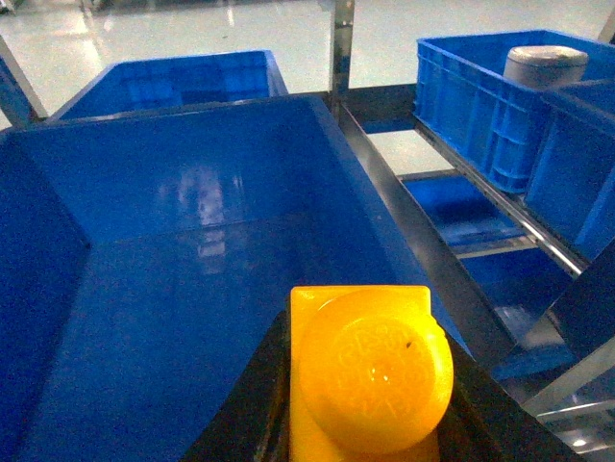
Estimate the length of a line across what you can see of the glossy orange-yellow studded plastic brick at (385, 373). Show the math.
Physical size ≈ 3.1 cm
Opposite edges: (290, 373), (454, 373)
Size in pixels = 454 - 290 = 164 px
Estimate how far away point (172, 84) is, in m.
0.815
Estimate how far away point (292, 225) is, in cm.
54.2
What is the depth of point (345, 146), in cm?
37.3
